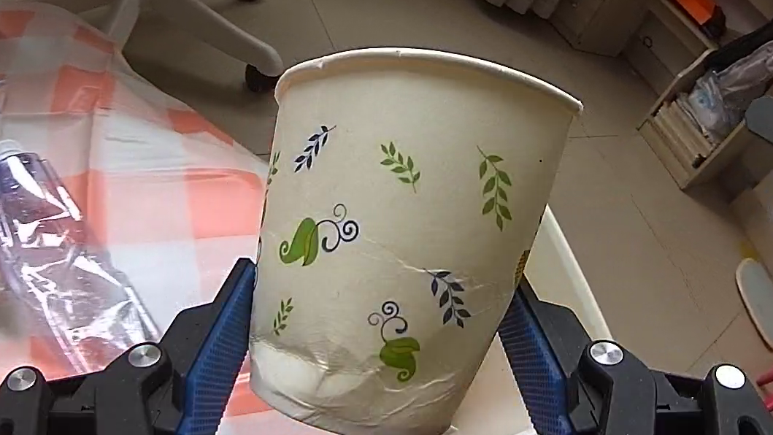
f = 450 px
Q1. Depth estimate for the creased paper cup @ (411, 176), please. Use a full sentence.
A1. Seen from the camera, the creased paper cup @ (411, 176) lies at a depth of 84 millimetres.

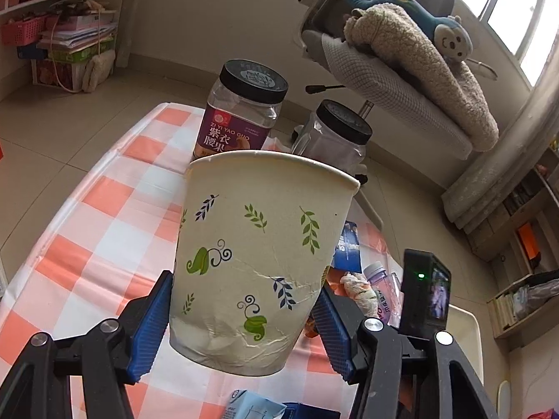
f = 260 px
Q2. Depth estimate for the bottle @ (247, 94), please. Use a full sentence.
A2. Seen from the camera, the bottle @ (247, 94) lies at a depth of 294 millimetres.

